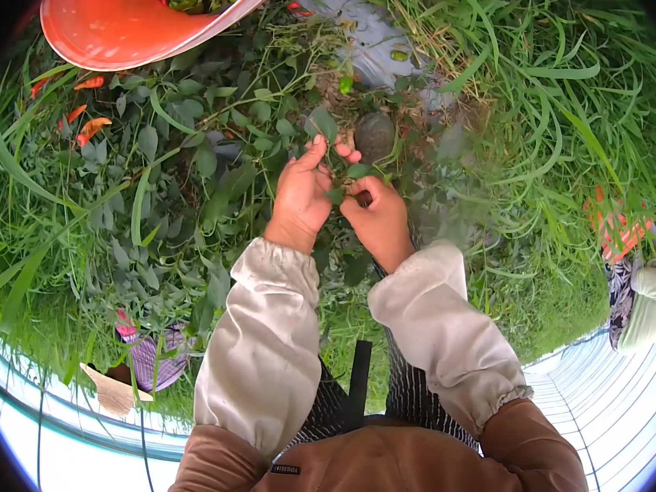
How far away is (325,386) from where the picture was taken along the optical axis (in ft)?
1.45

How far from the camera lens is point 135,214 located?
21.1 cm

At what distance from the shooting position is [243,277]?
0.28m

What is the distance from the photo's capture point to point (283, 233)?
0.30 m

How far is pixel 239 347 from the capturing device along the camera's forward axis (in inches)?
9.62

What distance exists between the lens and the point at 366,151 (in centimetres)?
57.2

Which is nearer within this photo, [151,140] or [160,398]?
[151,140]

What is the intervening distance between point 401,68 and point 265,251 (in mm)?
481

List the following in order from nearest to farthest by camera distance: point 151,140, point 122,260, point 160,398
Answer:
point 151,140 < point 122,260 < point 160,398

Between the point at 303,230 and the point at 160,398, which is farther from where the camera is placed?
the point at 160,398

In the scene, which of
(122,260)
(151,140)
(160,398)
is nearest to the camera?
(151,140)

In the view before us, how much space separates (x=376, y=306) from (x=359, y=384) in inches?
6.62

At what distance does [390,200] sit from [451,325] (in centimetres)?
17.0

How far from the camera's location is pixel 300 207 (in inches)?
11.79

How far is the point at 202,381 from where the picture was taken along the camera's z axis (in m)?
0.23

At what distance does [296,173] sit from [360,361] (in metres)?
0.34

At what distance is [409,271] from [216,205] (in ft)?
0.84

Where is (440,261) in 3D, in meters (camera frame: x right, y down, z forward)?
(0.128, 0.017, 0.268)

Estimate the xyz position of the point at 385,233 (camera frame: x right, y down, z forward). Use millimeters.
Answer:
(70, -16, 302)

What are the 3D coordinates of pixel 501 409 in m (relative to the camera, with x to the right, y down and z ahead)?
(0.187, 0.179, 0.181)

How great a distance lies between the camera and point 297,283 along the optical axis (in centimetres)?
29.0

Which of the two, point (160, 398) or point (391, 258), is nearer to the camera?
point (391, 258)

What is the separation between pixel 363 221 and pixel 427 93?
0.39m
